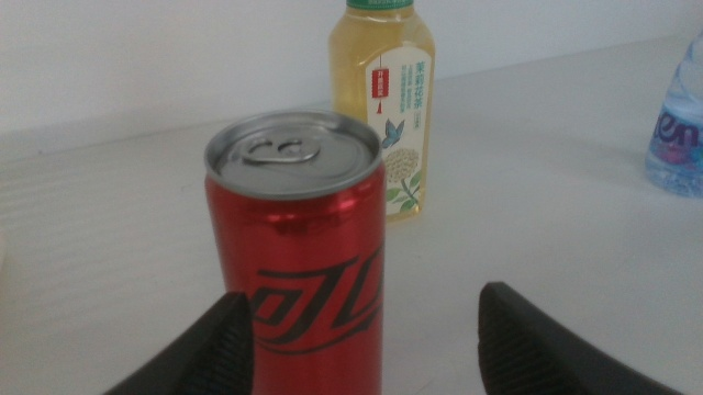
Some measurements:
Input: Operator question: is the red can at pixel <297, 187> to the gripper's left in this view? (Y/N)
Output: Y
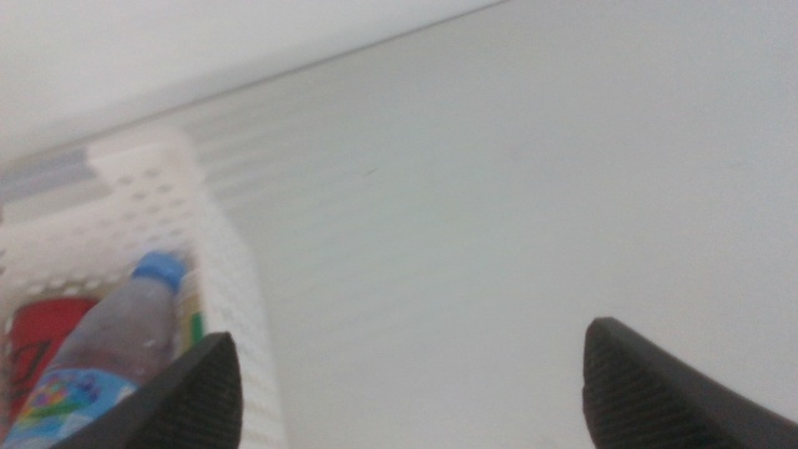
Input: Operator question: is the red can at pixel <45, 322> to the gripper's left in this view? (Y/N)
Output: Y
